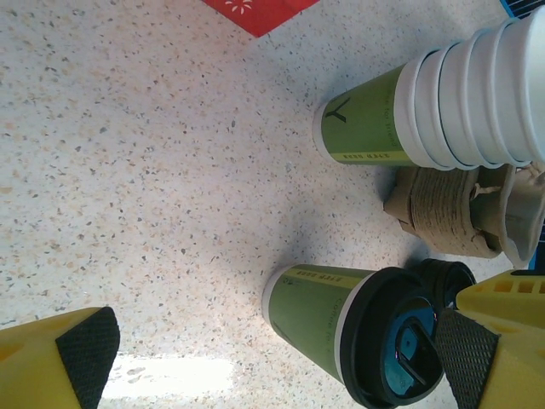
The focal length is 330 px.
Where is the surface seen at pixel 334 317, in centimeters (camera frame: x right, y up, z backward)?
(3.8, -6.9, -20.3)

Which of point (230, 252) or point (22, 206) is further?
point (230, 252)

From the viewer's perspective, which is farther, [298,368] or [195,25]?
[298,368]

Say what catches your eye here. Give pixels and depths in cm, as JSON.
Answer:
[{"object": "cardboard carrier", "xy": [443, 221], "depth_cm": 30.6}]

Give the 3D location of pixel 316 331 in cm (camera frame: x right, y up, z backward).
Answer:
(2.8, -8.3, -21.4)

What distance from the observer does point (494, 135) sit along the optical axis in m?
0.19

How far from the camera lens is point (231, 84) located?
260 millimetres

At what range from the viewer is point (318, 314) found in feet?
0.71

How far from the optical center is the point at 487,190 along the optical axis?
0.30 metres

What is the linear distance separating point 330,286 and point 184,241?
0.357 feet

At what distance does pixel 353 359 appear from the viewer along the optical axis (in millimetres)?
187

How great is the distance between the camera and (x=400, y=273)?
0.21 meters

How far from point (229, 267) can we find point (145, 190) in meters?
0.09

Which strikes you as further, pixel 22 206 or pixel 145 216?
pixel 145 216

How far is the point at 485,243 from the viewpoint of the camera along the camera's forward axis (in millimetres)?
311

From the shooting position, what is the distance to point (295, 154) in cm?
30.0

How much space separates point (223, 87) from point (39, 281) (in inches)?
7.07

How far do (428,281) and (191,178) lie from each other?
0.28 meters
